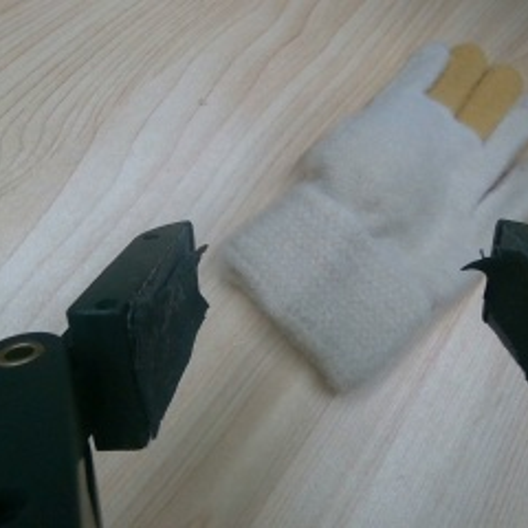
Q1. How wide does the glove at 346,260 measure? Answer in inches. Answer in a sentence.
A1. The true width of the glove at 346,260 is 3.5 in.

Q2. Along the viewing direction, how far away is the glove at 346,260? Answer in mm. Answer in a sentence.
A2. From the viewpoint of this photo, the glove at 346,260 is 184 mm away.

